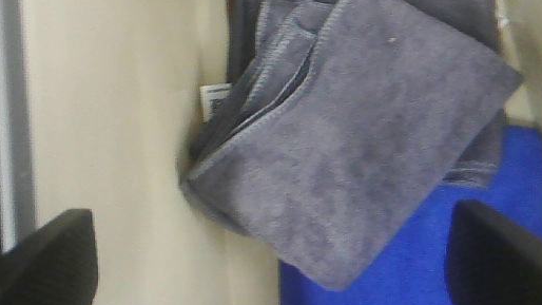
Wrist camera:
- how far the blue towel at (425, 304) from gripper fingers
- Straight-line range from the fingertips to the blue towel at (425, 304): 9.4 inches.
